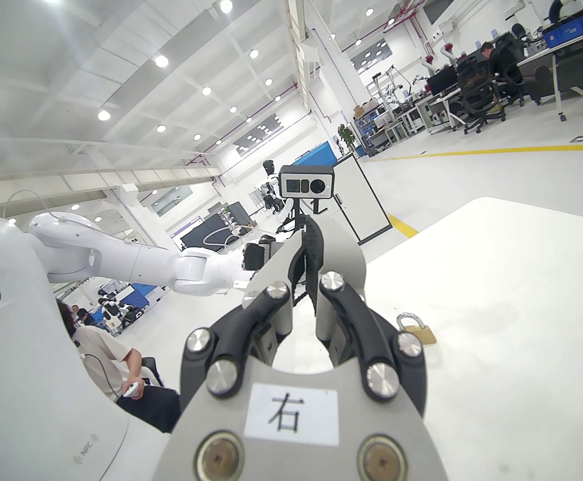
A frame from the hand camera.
Of the surface at 213,161 and the surface at 108,183, nearest the camera position is the surface at 108,183.
The range from the camera to the surface at 349,270 is 0.10 metres.
The camera is separated from the surface at 368,140 by 6.40 metres.
